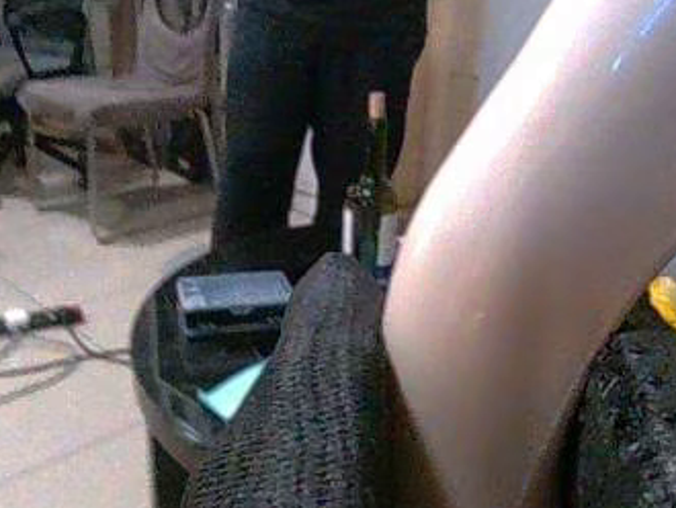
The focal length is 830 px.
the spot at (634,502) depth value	0.061 m
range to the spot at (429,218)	0.078 m
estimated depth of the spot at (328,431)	0.064 m
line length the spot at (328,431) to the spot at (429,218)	0.024 m
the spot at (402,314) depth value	0.078 m
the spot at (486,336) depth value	0.073 m
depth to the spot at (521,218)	0.071 m
